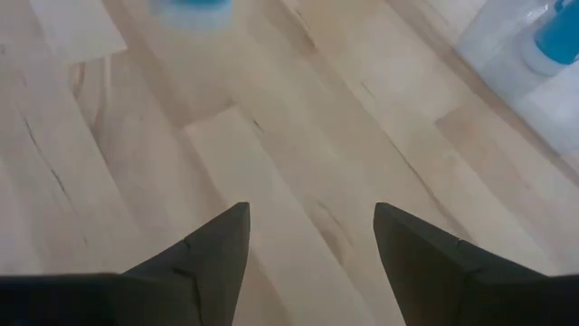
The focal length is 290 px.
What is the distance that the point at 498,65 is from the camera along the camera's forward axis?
26.8cm

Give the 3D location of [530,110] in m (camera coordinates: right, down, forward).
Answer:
(0.219, -0.049, 0.260)

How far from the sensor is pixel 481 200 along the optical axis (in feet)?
0.73

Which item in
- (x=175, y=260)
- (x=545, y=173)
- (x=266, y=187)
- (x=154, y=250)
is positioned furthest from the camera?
(x=545, y=173)

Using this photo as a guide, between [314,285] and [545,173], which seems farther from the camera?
[545,173]

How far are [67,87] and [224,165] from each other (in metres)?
0.12

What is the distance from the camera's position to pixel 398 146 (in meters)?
0.23

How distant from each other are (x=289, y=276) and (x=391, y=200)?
0.09 metres

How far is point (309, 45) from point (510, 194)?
0.20 metres

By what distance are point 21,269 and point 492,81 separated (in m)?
0.38

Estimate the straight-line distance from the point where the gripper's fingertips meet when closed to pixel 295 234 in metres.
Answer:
0.08

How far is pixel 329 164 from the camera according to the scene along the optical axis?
21.0 cm

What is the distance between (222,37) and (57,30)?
4.66 inches

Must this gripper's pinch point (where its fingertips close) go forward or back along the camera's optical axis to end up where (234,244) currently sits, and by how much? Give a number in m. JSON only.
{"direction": "back", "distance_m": 0.027}

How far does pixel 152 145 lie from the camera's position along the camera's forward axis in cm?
19.0

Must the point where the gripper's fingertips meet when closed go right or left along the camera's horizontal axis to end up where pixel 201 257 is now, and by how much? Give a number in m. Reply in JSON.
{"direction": "left", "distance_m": 0.029}

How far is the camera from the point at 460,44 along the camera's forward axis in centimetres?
28.7

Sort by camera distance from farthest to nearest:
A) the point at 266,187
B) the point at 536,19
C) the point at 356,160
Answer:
the point at 536,19 → the point at 356,160 → the point at 266,187

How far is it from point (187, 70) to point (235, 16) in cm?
7.3

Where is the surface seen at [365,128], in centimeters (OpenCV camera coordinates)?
(6.1, -2.8, 22.9)

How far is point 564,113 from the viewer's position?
26.9 cm

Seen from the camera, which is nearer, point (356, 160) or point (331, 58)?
point (356, 160)

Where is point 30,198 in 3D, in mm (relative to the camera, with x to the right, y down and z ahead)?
(-145, 19, 163)

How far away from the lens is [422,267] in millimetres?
75

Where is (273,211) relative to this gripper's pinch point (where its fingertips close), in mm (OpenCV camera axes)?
(-19, 11, 78)

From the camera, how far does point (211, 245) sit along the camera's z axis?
0.229 feet

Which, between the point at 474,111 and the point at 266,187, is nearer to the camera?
the point at 266,187
